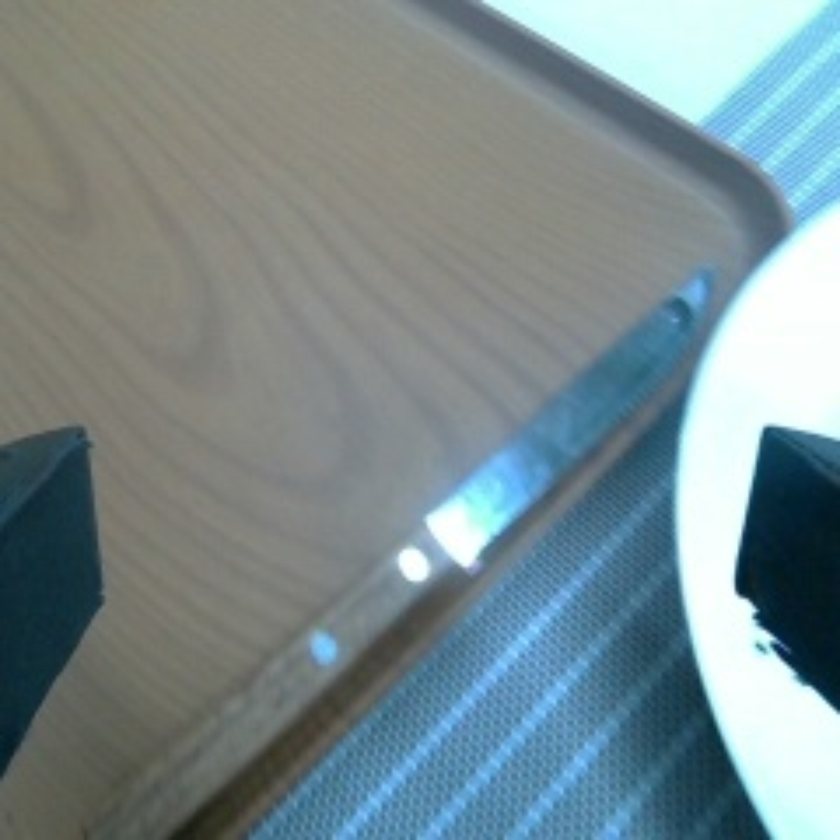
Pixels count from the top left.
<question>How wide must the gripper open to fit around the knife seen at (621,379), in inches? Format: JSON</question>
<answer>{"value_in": 0.6}</answer>
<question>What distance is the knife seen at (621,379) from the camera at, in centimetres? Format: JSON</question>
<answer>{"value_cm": 19.8}</answer>
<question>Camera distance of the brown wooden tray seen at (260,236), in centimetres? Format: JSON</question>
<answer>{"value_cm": 23.0}</answer>
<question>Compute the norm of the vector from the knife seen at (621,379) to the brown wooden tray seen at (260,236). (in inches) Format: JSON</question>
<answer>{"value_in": 4.4}</answer>
